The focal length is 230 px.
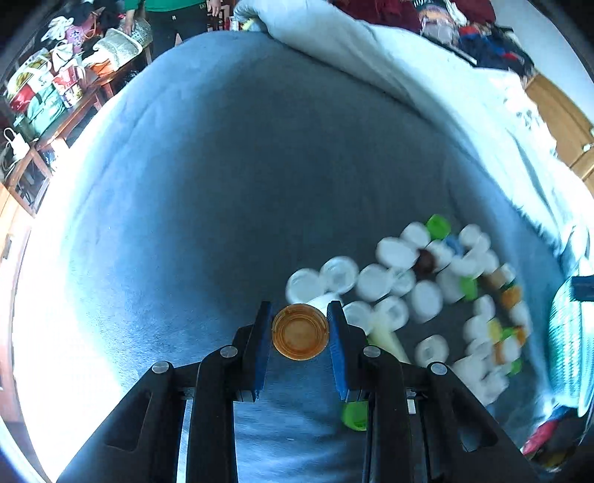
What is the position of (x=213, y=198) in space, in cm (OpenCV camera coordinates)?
(-7.1, -4.5, 18.3)

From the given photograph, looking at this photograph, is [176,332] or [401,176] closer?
[176,332]

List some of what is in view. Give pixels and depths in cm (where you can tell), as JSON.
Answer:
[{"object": "blue-grey bed sheet", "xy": [223, 186], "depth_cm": 19.1}, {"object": "orange bottle cap", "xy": [300, 331], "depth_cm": 10.5}, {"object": "pale quilt", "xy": [408, 74], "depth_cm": 38.5}, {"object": "cluttered table", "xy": [56, 93]}]

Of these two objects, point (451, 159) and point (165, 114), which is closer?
point (165, 114)

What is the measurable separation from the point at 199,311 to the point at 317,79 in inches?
17.08

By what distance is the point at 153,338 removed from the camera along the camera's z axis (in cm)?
12.8

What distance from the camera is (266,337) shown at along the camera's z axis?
95mm

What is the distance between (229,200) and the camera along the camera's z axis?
185 millimetres

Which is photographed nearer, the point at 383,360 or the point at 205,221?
the point at 383,360

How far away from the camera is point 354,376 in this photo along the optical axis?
0.228ft

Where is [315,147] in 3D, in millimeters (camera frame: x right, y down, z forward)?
(22, -117, 237)

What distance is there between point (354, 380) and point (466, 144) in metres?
0.54

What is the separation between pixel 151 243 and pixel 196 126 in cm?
16.2

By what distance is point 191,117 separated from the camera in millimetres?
235

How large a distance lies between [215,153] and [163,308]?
0.520ft

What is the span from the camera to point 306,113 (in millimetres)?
271

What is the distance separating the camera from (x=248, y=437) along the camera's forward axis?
110mm

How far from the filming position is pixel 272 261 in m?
0.17
